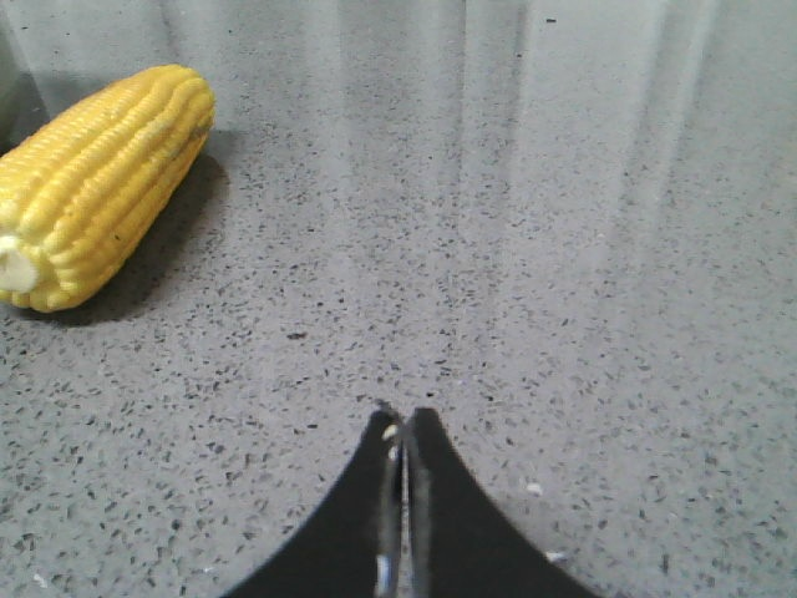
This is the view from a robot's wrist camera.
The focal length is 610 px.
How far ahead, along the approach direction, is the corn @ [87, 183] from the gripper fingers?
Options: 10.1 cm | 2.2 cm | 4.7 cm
10.1 cm
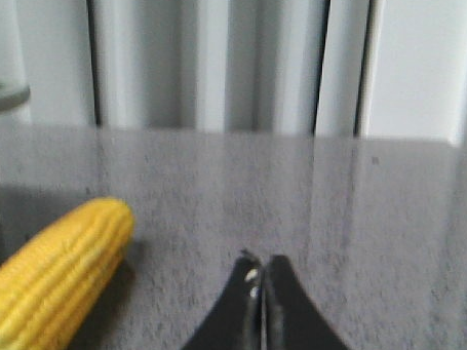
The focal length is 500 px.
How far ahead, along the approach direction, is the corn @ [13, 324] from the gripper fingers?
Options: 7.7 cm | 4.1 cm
7.7 cm
